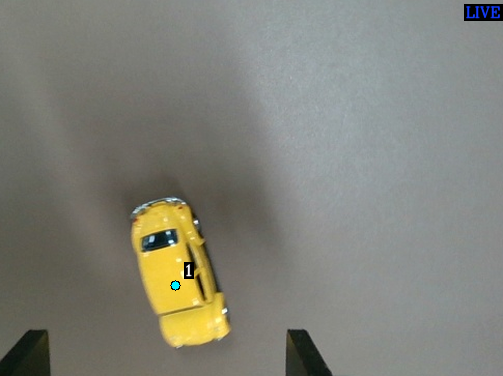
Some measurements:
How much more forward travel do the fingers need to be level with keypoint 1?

10 cm.

